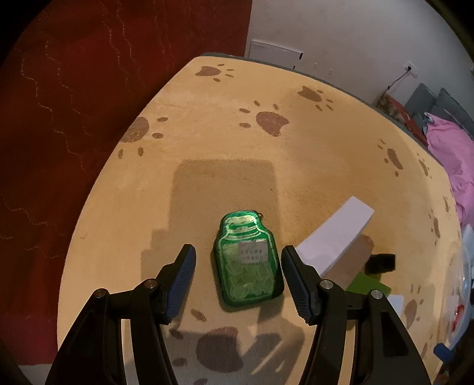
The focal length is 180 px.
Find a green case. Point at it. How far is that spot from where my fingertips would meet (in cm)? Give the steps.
Where the fingertips would meet: at (237, 249), depth ≈ 13.1 cm
Green case: at (249, 270), depth ≈ 11.3 cm
Forward = object depth - fingertip depth = 11.3 - 13.1 = -1.8 cm
Right of the fingertips ≈ 0.8 cm
Down from the fingertips ≈ 1.0 cm
Straight-line distance = sqrt(forward^2 + right^2 + down^2) = sqrt((-1.8)^2 + 0.8^2 + 1.0^2) = 2.2 cm
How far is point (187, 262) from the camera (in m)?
0.10
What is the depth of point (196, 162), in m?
0.16
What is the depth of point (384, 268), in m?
0.12
